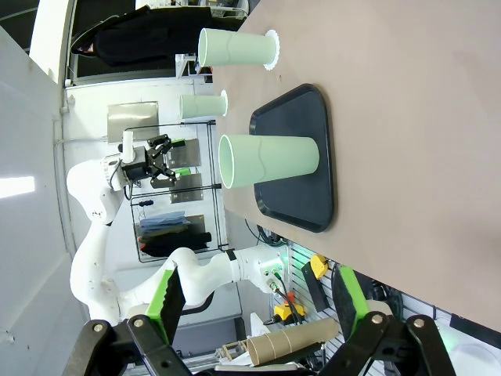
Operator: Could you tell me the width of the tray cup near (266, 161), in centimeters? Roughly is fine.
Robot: approximately 7 centimeters
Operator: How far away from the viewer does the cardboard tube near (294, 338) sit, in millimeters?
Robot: approximately 668 millimeters
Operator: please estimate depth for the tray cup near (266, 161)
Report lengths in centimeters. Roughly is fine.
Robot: approximately 44 centimeters
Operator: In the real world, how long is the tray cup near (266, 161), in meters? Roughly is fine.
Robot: approximately 0.17 meters
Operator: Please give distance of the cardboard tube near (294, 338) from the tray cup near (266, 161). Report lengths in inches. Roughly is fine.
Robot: approximately 19 inches
